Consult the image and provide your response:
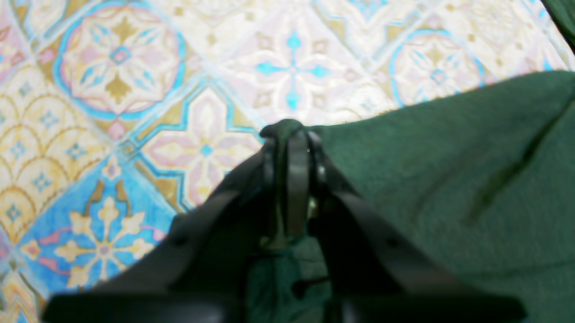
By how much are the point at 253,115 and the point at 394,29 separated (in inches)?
5.53

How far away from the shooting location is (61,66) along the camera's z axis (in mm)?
166

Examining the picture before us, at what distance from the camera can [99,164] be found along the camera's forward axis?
16.3 cm

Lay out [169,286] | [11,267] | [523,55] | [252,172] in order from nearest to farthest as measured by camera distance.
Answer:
[169,286] < [252,172] < [11,267] < [523,55]

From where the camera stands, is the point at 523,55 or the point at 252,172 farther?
the point at 523,55

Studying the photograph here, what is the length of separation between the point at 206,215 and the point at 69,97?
16.9 centimetres

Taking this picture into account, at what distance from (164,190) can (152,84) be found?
0.077 metres

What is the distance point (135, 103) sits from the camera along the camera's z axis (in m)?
0.170

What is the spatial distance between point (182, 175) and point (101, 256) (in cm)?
7.2

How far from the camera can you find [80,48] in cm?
16.9

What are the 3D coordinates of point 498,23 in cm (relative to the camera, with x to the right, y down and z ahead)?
(19.0, -12.9, 22.1)

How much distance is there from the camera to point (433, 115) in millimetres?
189

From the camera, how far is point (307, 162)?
9.6cm

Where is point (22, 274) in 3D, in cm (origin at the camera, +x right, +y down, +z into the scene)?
(-17.0, 7.0, 15.0)

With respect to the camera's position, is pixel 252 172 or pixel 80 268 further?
pixel 80 268

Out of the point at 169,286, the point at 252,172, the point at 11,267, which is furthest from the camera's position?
the point at 11,267

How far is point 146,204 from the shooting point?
16.4cm

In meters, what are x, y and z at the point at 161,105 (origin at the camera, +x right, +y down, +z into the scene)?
(-0.093, -0.042, 0.173)

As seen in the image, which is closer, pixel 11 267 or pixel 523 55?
pixel 11 267

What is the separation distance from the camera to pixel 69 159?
16.1cm

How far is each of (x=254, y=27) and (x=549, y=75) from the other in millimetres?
259

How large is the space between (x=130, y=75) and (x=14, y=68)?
0.075 meters

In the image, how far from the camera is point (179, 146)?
171 mm
